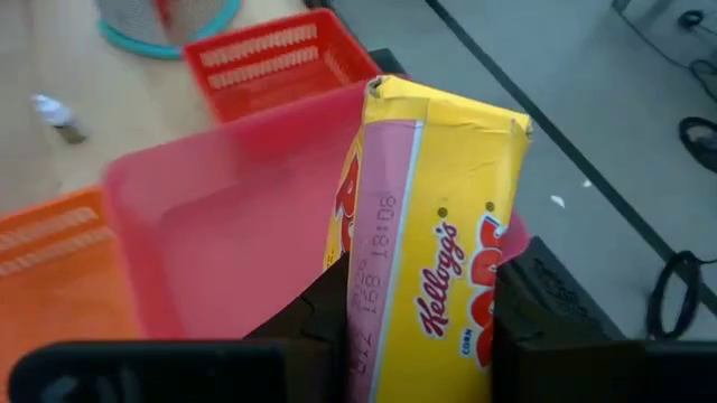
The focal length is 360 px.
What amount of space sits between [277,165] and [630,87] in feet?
6.697

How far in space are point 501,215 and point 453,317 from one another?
2.1cm

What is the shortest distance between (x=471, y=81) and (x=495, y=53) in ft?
0.884

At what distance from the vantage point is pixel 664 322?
1.139 meters

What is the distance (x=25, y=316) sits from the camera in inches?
9.95

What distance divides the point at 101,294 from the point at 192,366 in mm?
293

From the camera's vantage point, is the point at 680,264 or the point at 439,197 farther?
the point at 680,264

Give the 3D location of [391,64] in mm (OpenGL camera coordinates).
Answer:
(79, 355, -928)

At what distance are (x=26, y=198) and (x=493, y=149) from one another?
0.378 metres

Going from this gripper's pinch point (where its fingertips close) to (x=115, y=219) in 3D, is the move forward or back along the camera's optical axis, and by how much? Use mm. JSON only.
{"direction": "forward", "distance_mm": 129}

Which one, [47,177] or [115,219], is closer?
[115,219]

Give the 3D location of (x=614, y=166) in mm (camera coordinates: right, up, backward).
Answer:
(1047, 151, -1484)

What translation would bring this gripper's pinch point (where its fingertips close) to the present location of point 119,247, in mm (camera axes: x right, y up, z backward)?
(-164, -10, -120)

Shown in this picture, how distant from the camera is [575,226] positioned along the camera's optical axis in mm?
1318

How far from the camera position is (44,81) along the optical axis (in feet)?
1.166

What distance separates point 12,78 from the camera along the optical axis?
0.352 meters

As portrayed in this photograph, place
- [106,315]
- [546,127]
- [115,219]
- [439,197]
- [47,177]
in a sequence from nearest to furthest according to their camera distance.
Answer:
[439,197] → [115,219] → [106,315] → [47,177] → [546,127]

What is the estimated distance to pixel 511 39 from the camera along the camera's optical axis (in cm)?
183.2

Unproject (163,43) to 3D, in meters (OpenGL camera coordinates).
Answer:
(-0.208, 0.168, -0.378)

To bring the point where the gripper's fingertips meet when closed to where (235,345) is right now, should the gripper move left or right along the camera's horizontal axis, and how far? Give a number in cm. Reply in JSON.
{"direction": "left", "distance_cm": 2.3}

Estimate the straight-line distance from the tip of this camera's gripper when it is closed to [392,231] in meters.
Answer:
0.043

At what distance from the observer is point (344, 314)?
69mm

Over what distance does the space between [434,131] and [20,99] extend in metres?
0.443

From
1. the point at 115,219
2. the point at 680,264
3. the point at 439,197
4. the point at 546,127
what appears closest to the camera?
the point at 439,197

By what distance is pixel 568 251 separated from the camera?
1264mm

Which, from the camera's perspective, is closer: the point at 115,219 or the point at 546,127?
the point at 115,219

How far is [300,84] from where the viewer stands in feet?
1.278
